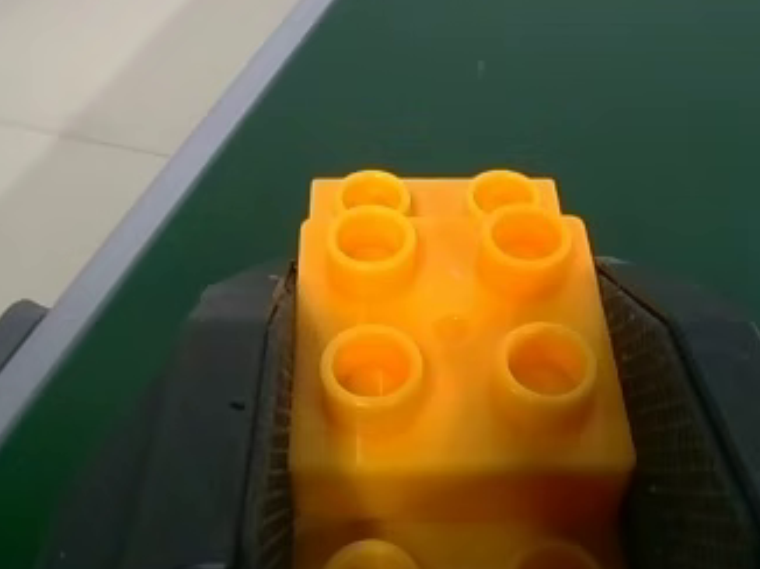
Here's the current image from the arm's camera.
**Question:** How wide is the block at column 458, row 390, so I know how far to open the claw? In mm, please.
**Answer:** For the block at column 458, row 390, the width is 29 millimetres.

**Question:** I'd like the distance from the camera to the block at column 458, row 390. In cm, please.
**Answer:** The block at column 458, row 390 has a depth from the camera of 8.2 centimetres.

